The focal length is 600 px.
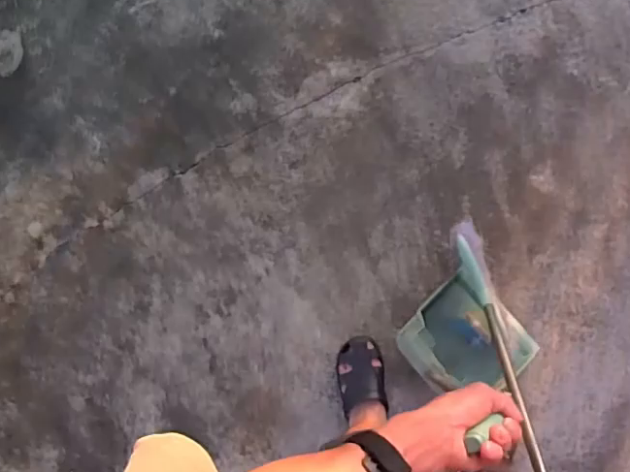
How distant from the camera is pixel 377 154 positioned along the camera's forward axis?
1252 mm

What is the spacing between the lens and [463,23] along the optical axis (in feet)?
4.02

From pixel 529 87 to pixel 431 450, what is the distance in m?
0.98

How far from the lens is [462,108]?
1.23m

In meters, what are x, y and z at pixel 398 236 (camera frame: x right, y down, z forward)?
(0.174, 0.001, 1.240)

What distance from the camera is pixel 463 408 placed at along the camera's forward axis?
19.68 inches

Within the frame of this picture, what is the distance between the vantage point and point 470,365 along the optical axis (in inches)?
46.39

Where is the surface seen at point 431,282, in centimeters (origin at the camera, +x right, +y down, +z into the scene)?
(24.7, 9.8, 124.3)

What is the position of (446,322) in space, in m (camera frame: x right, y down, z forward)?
(0.273, 0.182, 1.219)

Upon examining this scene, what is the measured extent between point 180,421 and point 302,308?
39.0 cm

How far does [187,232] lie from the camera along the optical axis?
1.30m

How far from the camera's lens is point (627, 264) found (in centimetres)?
118.7

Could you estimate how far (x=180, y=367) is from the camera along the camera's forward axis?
1292 mm

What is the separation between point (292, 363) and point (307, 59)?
65.0cm

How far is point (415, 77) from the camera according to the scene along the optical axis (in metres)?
1.25

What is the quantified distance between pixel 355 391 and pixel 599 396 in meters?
0.54
